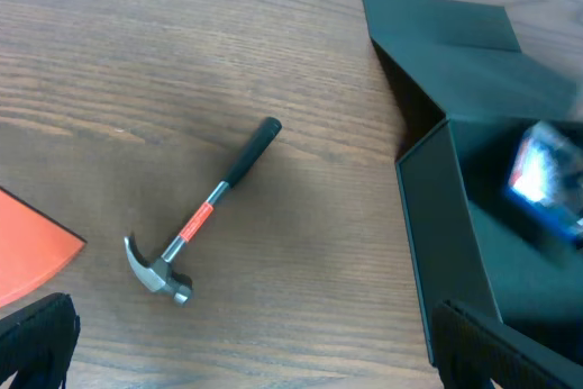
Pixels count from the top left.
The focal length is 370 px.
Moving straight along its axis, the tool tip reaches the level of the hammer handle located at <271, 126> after 26 cm.
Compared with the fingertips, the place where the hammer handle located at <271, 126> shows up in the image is higher.
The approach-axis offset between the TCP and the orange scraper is 14 cm.
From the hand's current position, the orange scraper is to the left.
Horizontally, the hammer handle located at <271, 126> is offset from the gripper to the right.
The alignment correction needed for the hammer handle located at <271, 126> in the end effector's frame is 1 cm to the right and 3 cm down.
